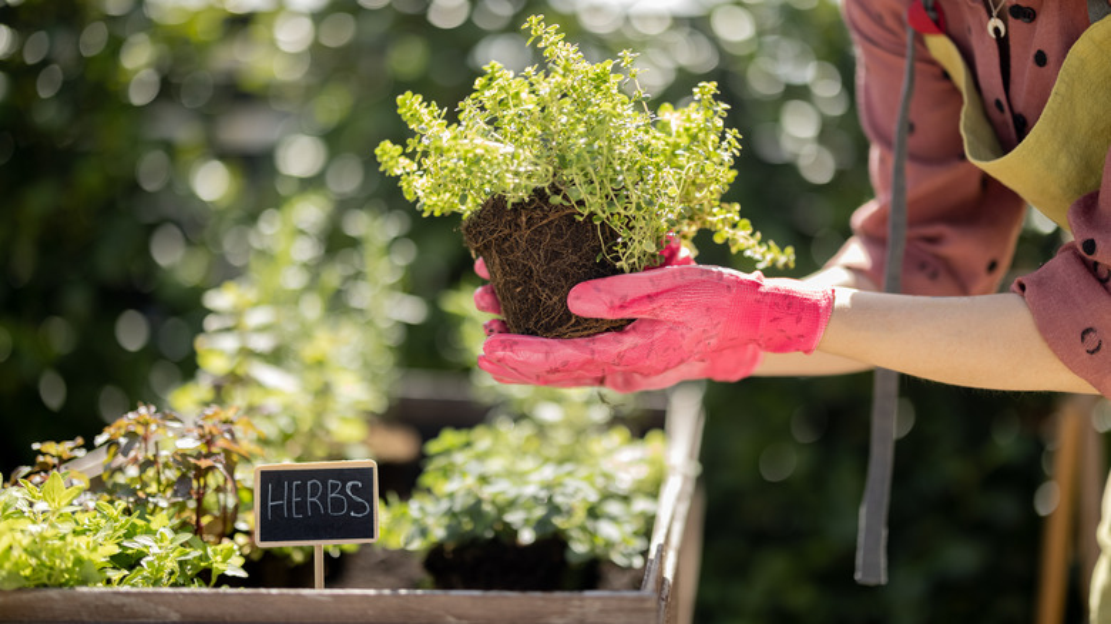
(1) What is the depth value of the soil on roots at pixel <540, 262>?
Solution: ~851 mm
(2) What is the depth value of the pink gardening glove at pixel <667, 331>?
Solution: ~822 mm
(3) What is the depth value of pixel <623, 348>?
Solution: ~828 mm
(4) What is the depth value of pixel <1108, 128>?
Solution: ~838 mm
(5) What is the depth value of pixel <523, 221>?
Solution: ~846 mm
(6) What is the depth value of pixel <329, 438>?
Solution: ~1224 mm
